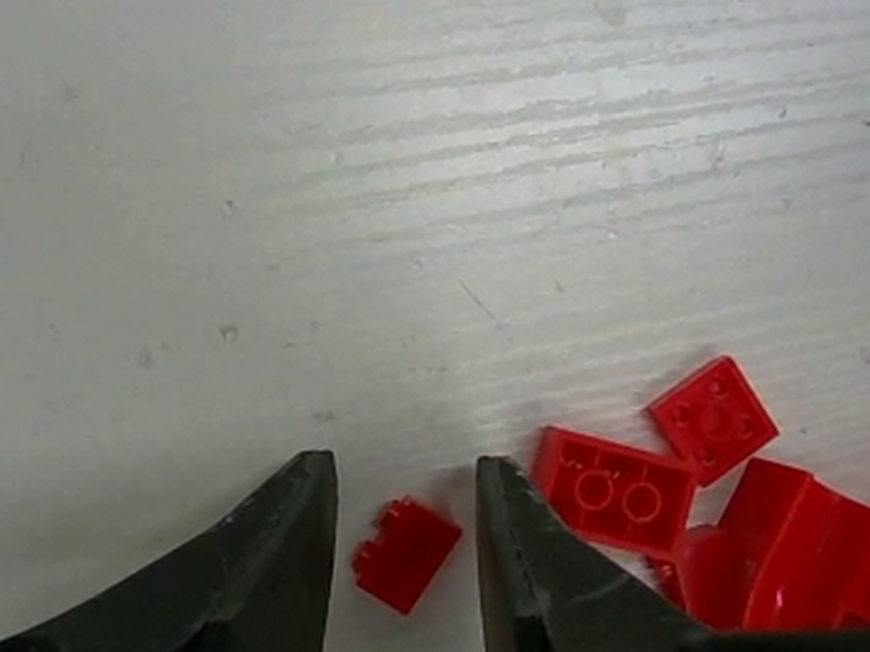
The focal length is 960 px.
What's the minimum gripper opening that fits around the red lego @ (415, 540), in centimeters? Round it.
1 centimeter

